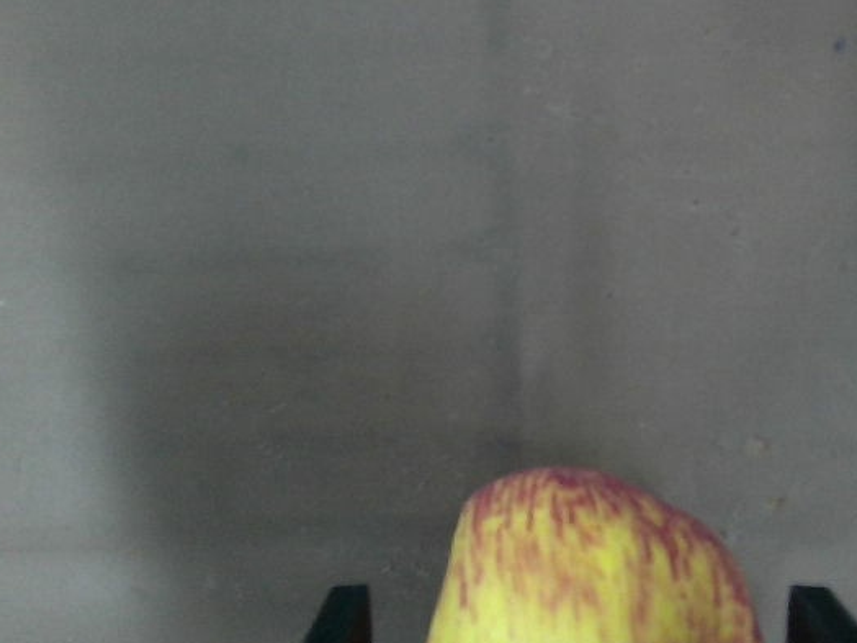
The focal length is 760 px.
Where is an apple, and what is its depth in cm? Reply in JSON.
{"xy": [592, 635], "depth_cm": 10.8}
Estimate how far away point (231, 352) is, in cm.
15.8
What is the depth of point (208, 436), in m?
0.162
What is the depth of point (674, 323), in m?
0.154
